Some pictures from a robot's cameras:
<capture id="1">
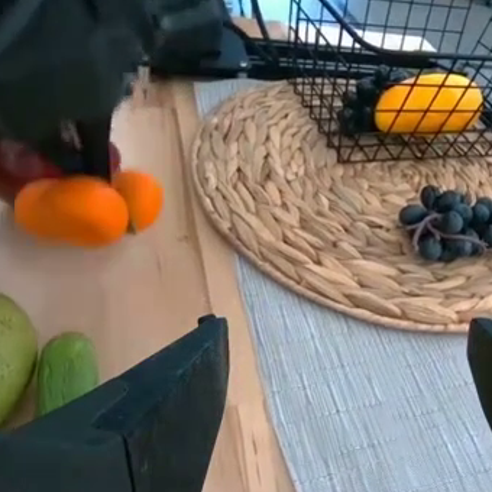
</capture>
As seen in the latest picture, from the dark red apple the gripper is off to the right.
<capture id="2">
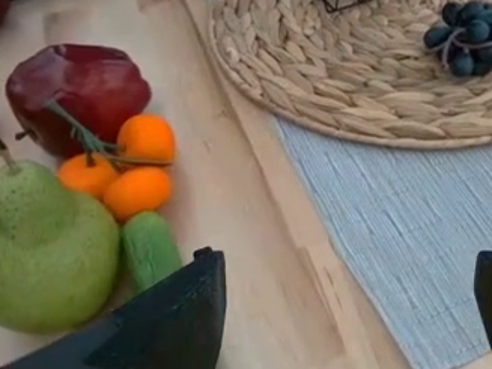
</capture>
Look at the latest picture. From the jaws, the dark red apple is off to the left as seen in the photo.
